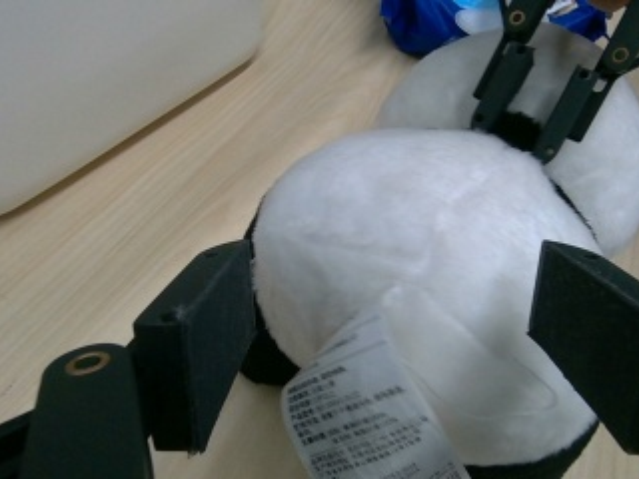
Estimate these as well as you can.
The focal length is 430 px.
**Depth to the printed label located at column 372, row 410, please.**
about 10.2 cm

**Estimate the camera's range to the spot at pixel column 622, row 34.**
about 14.1 cm

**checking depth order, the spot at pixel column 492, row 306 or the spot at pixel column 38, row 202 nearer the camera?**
the spot at pixel column 492, row 306

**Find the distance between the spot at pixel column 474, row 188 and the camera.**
about 11.9 cm

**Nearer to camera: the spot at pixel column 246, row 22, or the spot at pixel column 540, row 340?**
the spot at pixel column 540, row 340

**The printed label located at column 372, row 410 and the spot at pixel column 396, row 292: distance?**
about 2.9 cm

